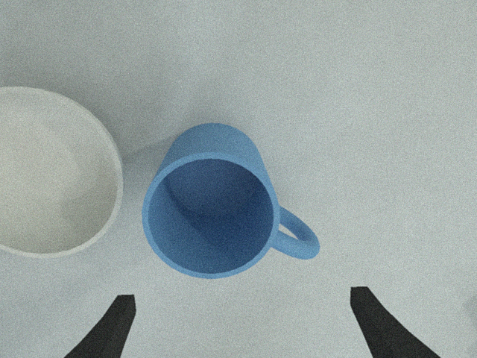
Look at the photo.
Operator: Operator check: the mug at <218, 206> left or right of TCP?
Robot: Looks like left.
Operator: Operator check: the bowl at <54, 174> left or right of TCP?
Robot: Looks like left.
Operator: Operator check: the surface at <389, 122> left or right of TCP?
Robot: Looks like right.
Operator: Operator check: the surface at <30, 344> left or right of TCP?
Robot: Looks like left.
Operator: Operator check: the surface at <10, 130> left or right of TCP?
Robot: Looks like left.
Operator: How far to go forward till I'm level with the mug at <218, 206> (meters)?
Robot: 0.13 m from the fingertips.
